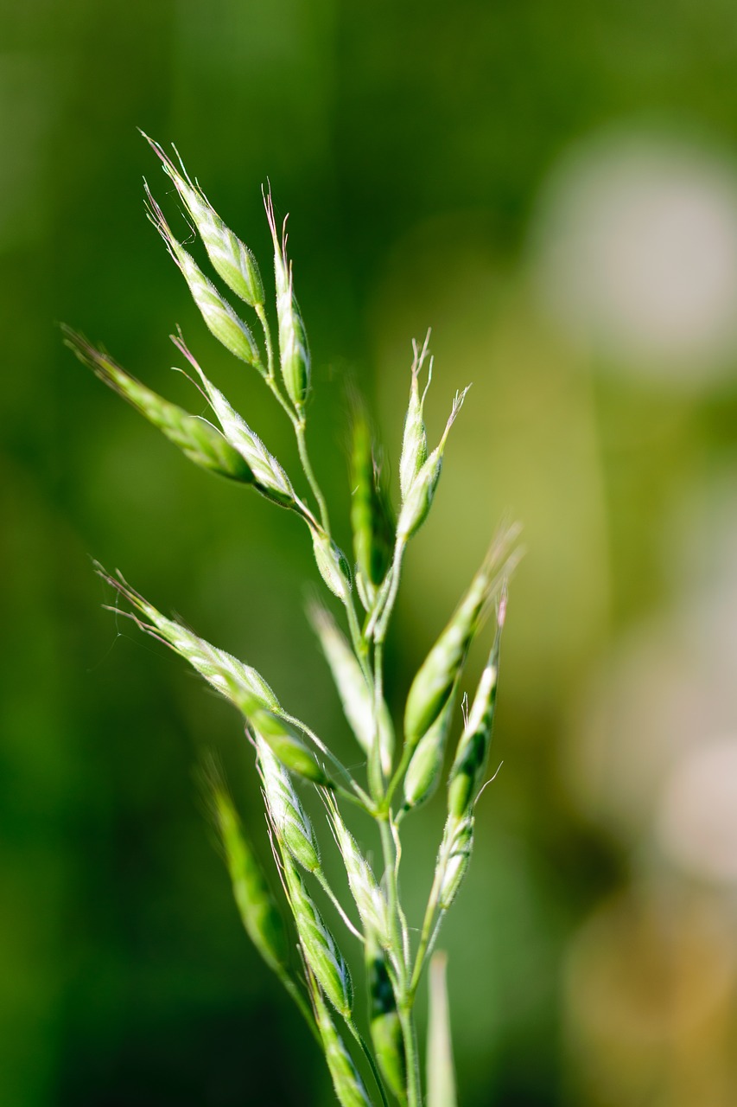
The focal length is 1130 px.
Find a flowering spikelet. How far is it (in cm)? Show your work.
Pixel: (455, 644)
Opposite edges: (406, 739), (511, 529)
Apparent span = sqrt((511 - 406)^2 + (739 - 529)^2) = 235 px
Physical span ≈ 1.9 cm
Depth = focal length * physical span / apparent span = 1130 * 1.9 / 235 = 9.1 cm
